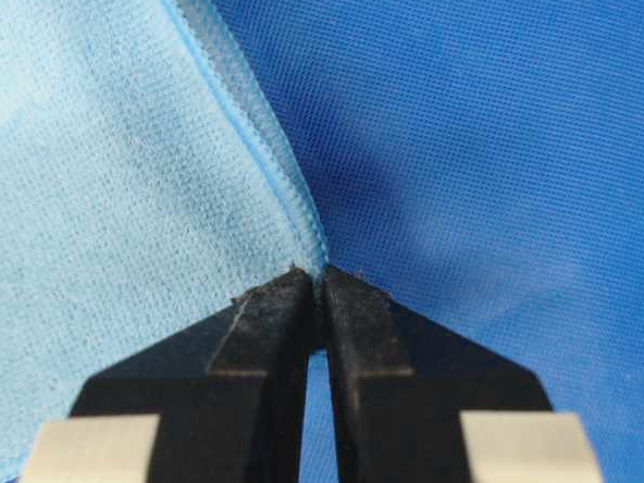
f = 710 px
**Question:** What's the camera's distance to the surface at [425, 248] (inches)? No need to be exact.
**Answer:** Its depth is about 7 inches.

**Question:** If you measured straight from the surface at [425, 248] to the surface at [369, 168] with a ruler, what would you get (inches)? No need to be exact.
**Answer:** About 1 inch, straight-line.

**Question:** What's the distance from my viewpoint to the surface at [369, 168] (inches)? No need to be exact.
**Answer:** Depth: 7 inches.

**Question:** checking depth order, the surface at [405, 404] or the surface at [334, 85] nearer the camera?
**Answer:** That would be the surface at [405, 404].

**Question:** How far is the surface at [128, 195] from the surface at [334, 85] (inches)? No need to be exact.
**Answer:** Best guess: 2 inches.

**Question:** Range to the surface at [463, 292] (inches)? No need to be exact.
**Answer:** Estimated at 7 inches.

